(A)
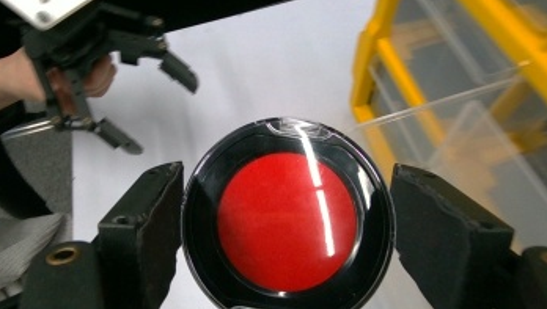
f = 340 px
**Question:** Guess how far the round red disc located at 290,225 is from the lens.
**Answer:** The round red disc located at 290,225 sits about 85mm away.

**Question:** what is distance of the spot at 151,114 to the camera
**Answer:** Looks like 422mm.

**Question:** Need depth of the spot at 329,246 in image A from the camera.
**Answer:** I'd say 84mm.

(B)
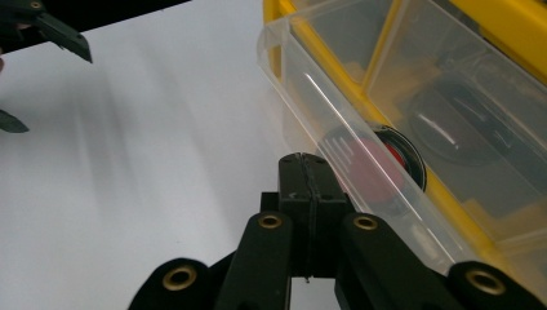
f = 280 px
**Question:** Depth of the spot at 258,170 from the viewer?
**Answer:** The camera is 305mm from the spot at 258,170.

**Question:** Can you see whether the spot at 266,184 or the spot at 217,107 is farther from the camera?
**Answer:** The spot at 217,107 is farther.

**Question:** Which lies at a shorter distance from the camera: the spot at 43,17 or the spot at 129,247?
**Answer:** The spot at 43,17, by the look of it.

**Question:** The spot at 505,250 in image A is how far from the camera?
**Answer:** Maybe 66mm.

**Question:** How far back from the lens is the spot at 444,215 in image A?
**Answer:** Maybe 74mm.

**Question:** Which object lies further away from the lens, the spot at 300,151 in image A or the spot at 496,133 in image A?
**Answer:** Probably the spot at 496,133 in image A.

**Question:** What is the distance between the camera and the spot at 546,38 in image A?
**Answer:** Approximately 163mm.

